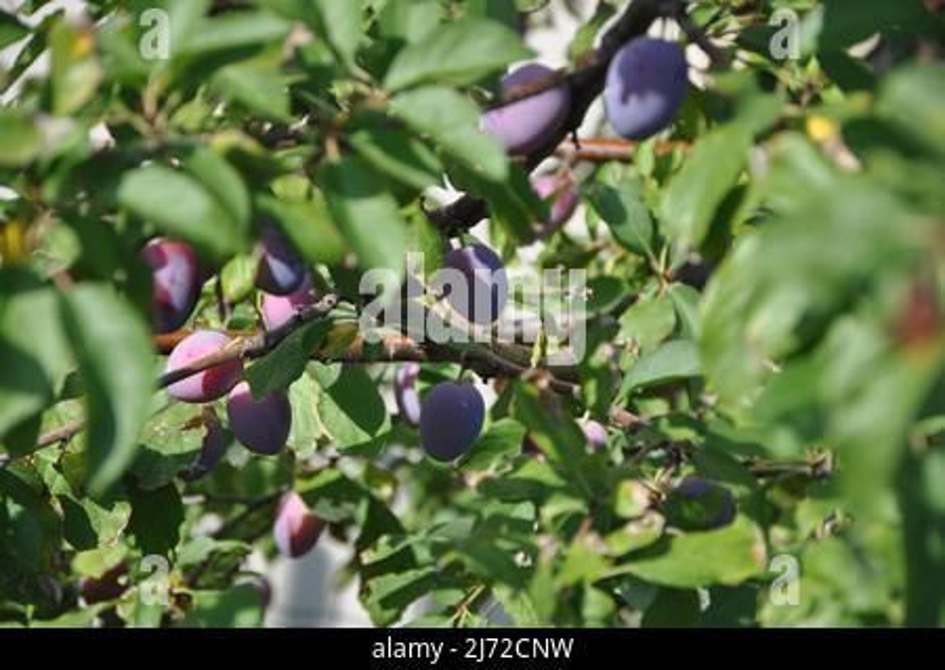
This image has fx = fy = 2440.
[request] Distance, the green leaf at 110,377 to the ripe purple plum at 645,87? No need to be exact. Reply in plain English.
[reply] Straight line: 305 mm.
[request] How broad is the ripe purple plum at 645,87? No need to be exact. Reply in plain English.
[reply] About 34 mm across.
[request] What length does the green leaf at 110,377 have? No need to be exact. Reply in plain English.
[reply] Maybe 66 mm.
[request] Distance of the ripe purple plum at 645,87 from the lens? No need to be exact. Reply in plain English.
[reply] It's roughly 1034 mm from the lens.
[request] What's the depth of the green leaf at 110,377 in this frame? No need to be exact. Reply in plain English.
[reply] Approximately 835 mm.
